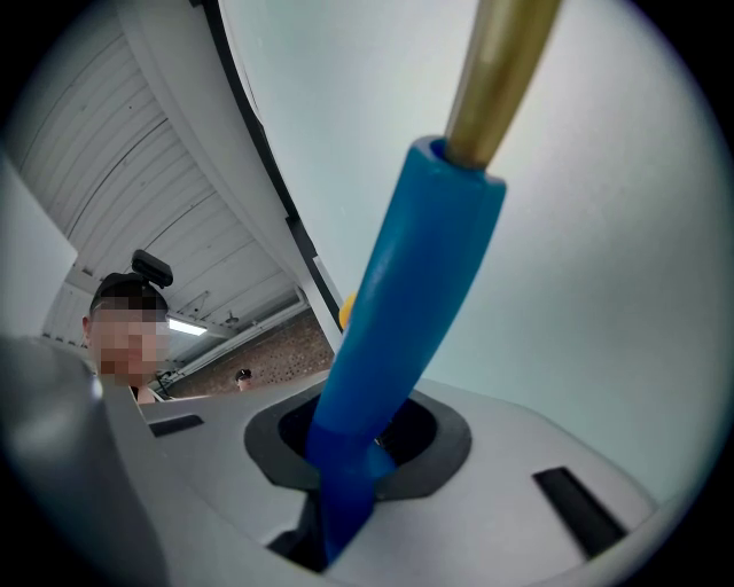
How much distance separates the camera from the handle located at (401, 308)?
Approximately 45 millimeters.

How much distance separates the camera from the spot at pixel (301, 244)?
Approximately 1206 millimeters.

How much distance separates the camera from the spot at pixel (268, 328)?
Approximately 2605 millimeters.

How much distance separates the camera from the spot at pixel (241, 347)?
Approximately 2465 millimeters.

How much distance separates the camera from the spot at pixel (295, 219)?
Approximately 1283 millimeters.

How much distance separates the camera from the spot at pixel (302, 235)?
Approximately 1234 millimeters.

